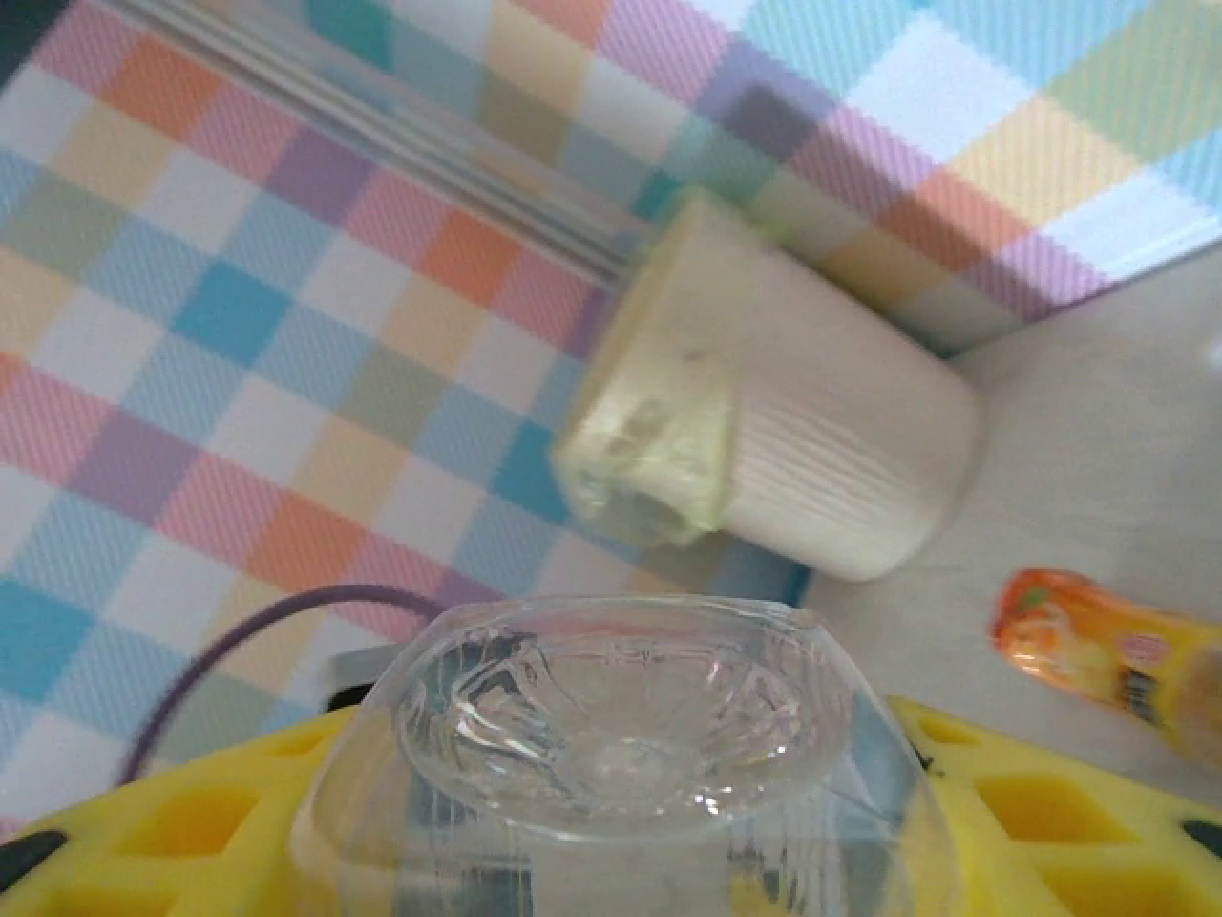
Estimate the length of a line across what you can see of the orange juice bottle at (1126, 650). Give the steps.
Actual size ≈ 5.1 cm
Endpoints: (1101, 702), (1148, 606)
Apparent size = √((1148 - 1101)² + (702 - 606)²) = 107 px
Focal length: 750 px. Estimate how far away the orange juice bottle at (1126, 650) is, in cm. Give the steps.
Distance from the camera = focal length × actual size / apparent size = 750 × 5.1 / 107 = 35.7 cm
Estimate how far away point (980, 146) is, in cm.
50.7
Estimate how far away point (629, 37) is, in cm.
55.5
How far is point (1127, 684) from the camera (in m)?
0.337
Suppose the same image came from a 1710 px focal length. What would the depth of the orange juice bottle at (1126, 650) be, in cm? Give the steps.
Distance from the camera = focal length × actual size / apparent size = 1710 × 5.1 / 107 = 81.5 cm
